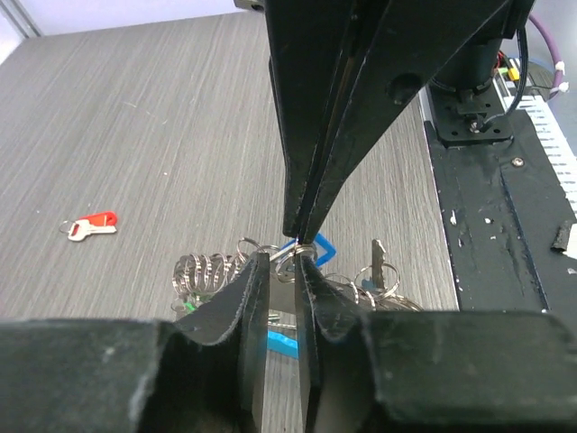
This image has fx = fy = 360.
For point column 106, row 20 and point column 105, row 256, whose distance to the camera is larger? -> Point column 106, row 20
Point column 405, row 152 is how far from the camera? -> ~36.6 centimeters
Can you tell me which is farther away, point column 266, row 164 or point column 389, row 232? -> Point column 266, row 164
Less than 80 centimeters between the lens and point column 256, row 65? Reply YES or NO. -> YES
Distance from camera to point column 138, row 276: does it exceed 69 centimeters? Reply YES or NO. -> NO
